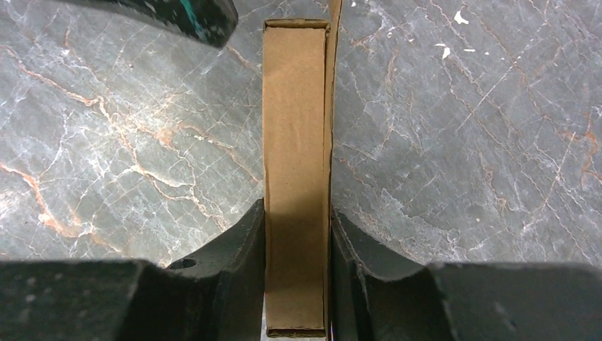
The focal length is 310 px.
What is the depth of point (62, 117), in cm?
19.1
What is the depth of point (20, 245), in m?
0.195
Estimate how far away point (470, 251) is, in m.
0.225
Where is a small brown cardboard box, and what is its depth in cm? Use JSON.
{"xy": [299, 39], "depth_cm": 12.1}
